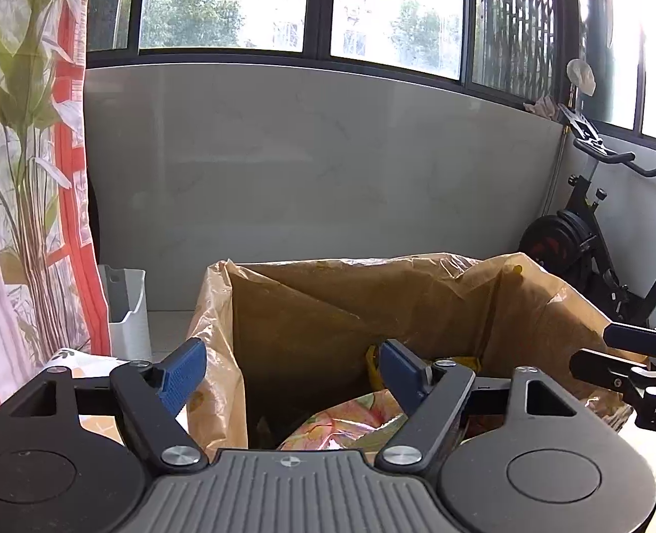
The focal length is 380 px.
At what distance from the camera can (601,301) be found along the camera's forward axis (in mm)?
1228

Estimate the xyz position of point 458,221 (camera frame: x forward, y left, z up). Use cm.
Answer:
(170.7, -62.7, 20.9)

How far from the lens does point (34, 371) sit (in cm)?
42.2

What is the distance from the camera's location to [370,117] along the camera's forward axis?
1380 mm

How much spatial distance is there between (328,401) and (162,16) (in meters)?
1.459

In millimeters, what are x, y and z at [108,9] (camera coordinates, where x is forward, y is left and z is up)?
(1032, 842, 1024)

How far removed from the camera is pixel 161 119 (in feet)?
3.830

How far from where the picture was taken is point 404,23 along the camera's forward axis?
4.525 feet

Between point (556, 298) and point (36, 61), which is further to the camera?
point (36, 61)

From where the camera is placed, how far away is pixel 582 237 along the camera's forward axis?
1.354 meters

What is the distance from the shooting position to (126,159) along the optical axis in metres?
1.183

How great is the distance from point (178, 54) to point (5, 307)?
1183 millimetres

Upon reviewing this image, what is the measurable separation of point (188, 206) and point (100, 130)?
45.1cm

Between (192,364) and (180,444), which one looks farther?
(192,364)

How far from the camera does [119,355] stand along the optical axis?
0.779 metres

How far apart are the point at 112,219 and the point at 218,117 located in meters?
0.561

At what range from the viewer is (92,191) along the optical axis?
1.062 meters

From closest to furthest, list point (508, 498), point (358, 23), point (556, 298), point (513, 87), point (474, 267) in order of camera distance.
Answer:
point (508, 498) < point (556, 298) < point (474, 267) < point (358, 23) < point (513, 87)

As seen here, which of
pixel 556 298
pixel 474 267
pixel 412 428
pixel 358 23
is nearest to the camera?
pixel 412 428

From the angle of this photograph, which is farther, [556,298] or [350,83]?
[350,83]

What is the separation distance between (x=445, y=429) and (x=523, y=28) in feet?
7.602

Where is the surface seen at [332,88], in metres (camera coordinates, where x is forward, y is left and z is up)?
(1.292, -0.026, 0.661)

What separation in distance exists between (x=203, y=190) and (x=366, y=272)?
115.2 centimetres
